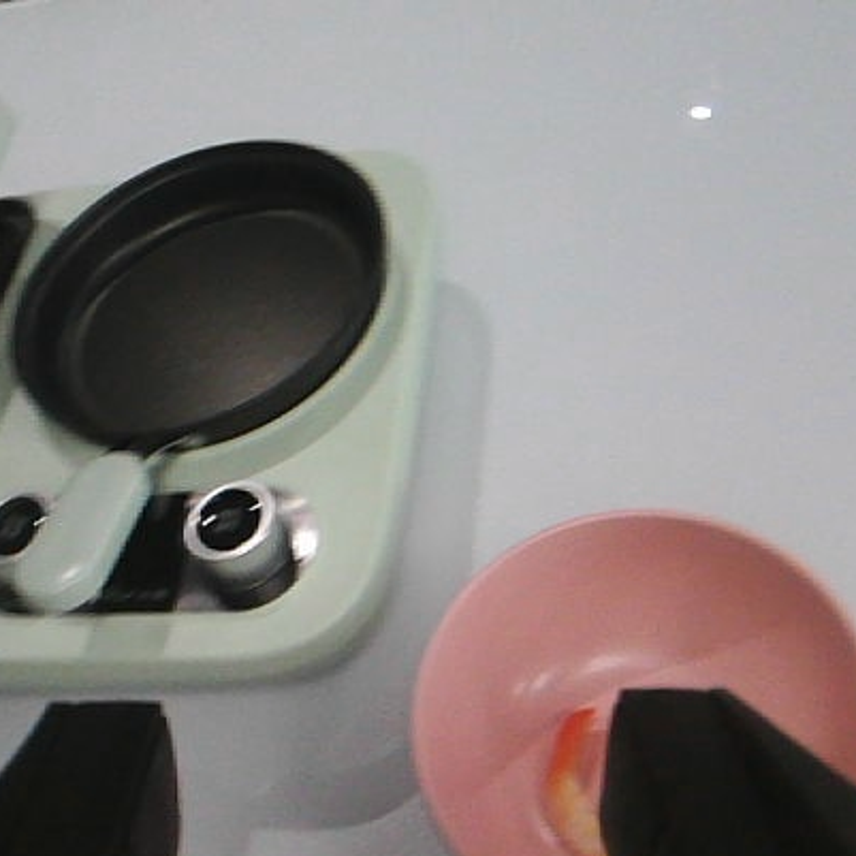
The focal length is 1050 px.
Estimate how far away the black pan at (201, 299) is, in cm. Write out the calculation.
Physical size ≈ 16.3 cm
Edges: (25, 387), (378, 210)
Size in pixels = √((378 - 25)² + (387 - 210)²) = 395 px
Depth = focal length · physical size / size in pixels = 1050 · 16.3 / 395 = 43.3 cm
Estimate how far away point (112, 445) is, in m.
0.409
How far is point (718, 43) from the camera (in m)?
0.565
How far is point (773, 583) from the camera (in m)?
0.328
